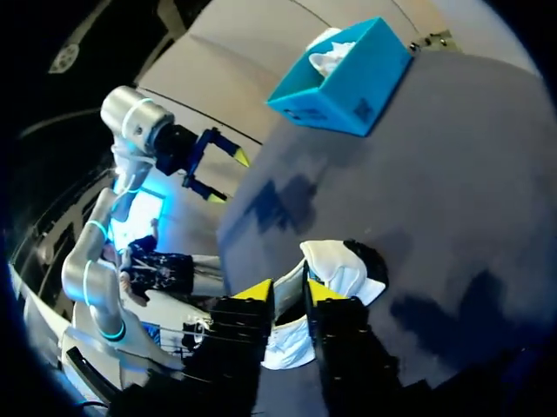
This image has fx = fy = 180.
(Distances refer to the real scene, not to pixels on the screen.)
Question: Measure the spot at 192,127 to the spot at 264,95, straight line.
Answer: It comes to 706 mm.

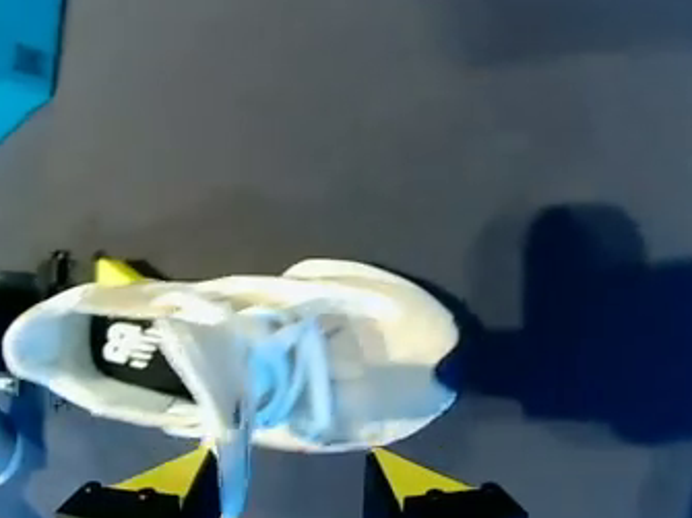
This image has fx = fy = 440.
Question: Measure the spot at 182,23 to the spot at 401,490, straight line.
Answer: It comes to 371 mm.

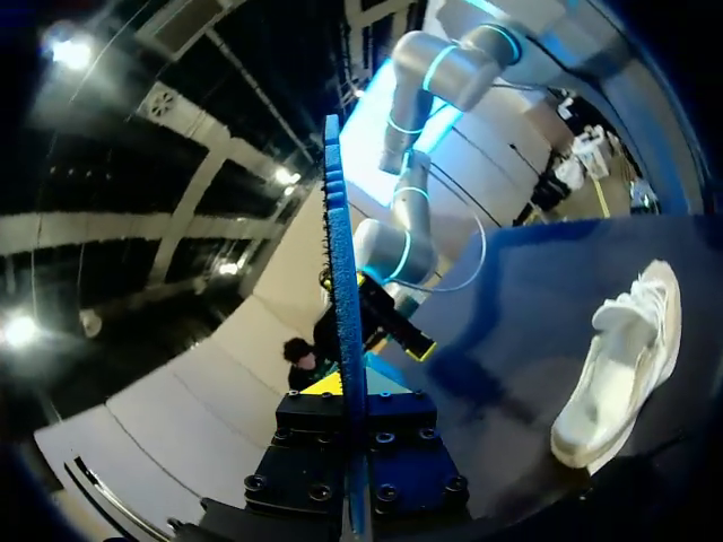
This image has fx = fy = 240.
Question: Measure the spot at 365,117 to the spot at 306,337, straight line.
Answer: It comes to 2466 mm.

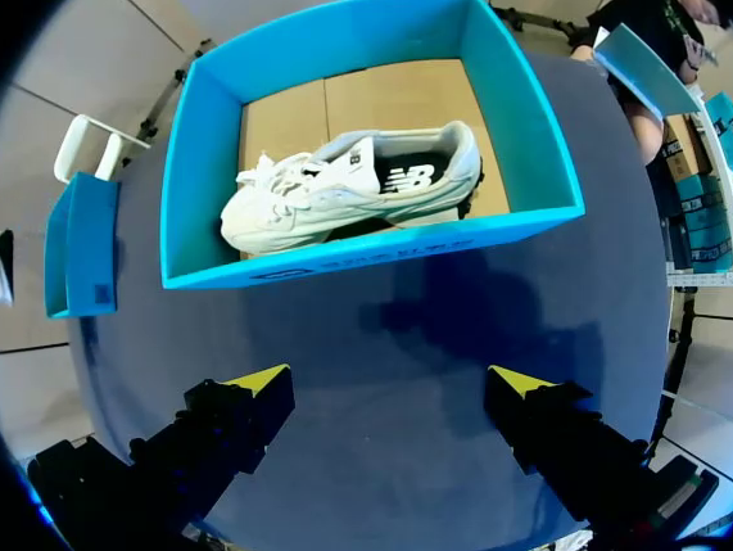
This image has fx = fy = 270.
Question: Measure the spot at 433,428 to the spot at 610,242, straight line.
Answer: It comes to 357 mm.

